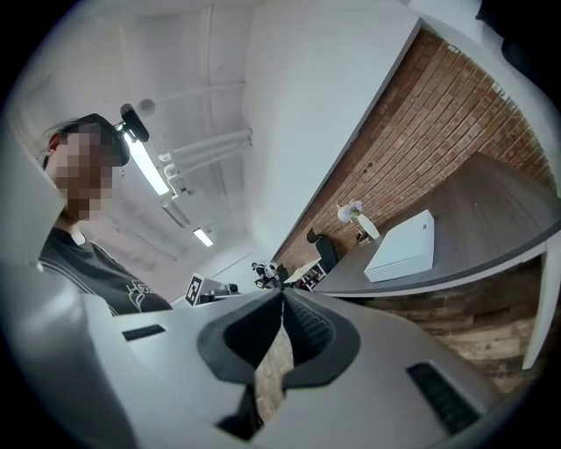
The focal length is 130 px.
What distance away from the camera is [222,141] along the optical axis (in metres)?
1.613

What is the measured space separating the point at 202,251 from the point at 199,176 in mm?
3329

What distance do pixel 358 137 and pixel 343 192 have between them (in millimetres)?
544

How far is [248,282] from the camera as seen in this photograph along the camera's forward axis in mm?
4437

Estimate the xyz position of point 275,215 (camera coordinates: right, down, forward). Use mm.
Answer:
(-107, -163, 2458)

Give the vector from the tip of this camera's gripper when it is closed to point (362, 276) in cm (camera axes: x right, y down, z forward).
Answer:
(40.2, 20.4, 45.2)

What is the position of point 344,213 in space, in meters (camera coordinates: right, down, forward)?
(0.497, -0.083, 0.986)

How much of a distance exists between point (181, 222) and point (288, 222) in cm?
217.1

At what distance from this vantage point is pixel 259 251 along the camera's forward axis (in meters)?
4.979

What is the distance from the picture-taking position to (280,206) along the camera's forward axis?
83.92 inches

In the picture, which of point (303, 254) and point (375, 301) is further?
point (303, 254)

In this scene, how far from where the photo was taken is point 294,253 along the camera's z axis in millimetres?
2980

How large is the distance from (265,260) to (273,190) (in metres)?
3.432

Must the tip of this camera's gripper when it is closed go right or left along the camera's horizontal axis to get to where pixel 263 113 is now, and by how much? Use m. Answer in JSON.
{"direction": "left", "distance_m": 0.218}

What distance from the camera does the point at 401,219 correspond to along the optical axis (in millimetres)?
734

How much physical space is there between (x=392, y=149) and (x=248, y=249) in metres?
4.931

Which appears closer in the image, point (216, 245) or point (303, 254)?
point (303, 254)

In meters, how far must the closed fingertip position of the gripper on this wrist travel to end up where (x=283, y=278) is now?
3.365

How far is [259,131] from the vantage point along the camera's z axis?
64.00 inches

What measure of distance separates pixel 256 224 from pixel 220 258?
2.161 m

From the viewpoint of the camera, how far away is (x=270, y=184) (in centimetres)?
207.4

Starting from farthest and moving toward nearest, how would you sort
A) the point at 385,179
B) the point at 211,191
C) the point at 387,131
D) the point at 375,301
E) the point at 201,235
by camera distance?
1. the point at 201,235
2. the point at 211,191
3. the point at 375,301
4. the point at 385,179
5. the point at 387,131

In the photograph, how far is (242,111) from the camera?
166.6 centimetres

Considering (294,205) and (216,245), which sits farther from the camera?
(216,245)

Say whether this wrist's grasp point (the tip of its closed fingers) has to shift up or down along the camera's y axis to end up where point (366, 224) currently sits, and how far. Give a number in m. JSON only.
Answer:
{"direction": "up", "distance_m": 0.052}

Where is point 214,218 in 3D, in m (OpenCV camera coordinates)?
(-1.918, -0.148, 3.534)

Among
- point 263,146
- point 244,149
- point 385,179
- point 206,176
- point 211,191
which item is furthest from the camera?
point 211,191
